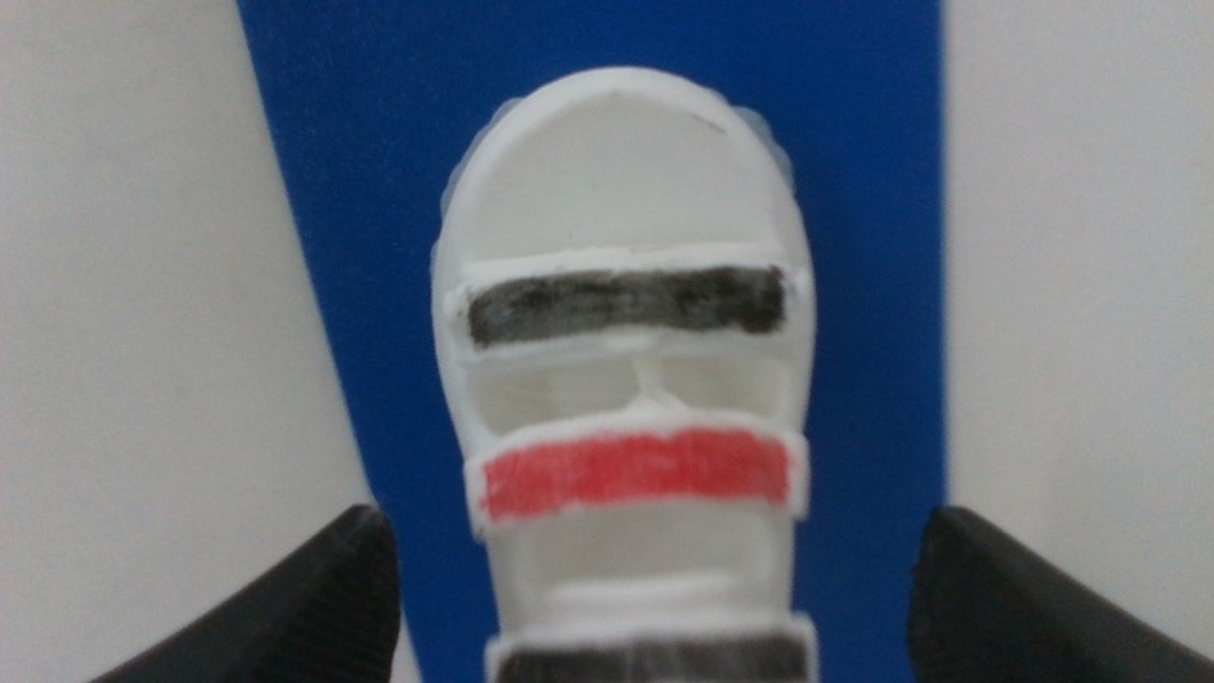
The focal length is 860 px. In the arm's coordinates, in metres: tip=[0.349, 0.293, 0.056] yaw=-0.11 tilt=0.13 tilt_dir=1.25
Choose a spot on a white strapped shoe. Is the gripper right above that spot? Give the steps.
White strapped shoe: pixel (626, 380)
Where the gripper would land: (655, 568)
Error right in the image ~ -0.004 m
Error up in the image ~ 0.027 m
Image right, in the arm's axes = (cos(yaw), sin(yaw)) = (cos(-0.11), sin(-0.11)) = (0.994, -0.110)
Image up, in the arm's axes = (-sin(yaw), cos(yaw)) = (0.110, 0.994)
Move = error right * image right + error up * image up = -0.004 * (0.994, -0.110) + 0.027 * (0.110, 0.994) = (-0.001, 0.027) m
Goal = tip + move = (0.349, 0.293) + (-0.001, 0.027) = (0.348, 0.320) m
Distance to move = sqrt((-0.001)**2 + 0.027**2) = 0.027 m
Lined up (within 0.02 m)? 0.027 >= 0.02, so no
